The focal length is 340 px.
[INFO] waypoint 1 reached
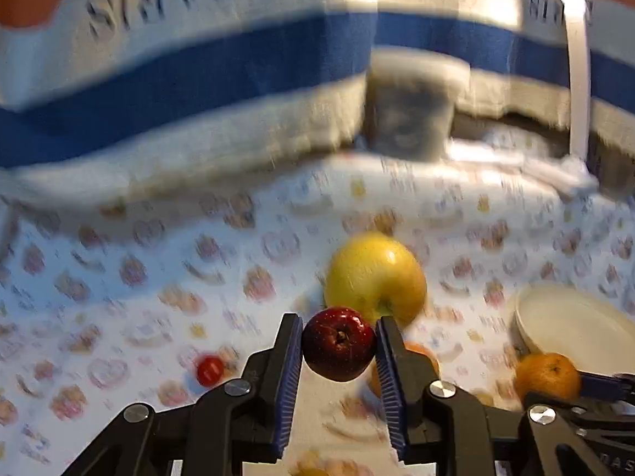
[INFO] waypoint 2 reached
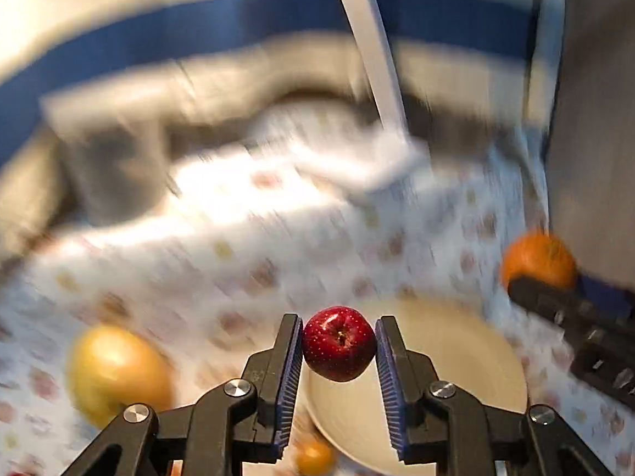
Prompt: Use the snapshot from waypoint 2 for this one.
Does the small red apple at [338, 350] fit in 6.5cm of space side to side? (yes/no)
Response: Yes.

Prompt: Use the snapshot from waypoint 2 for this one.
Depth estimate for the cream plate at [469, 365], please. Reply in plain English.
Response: The distance between the lens and the cream plate at [469, 365] is 28.5cm.

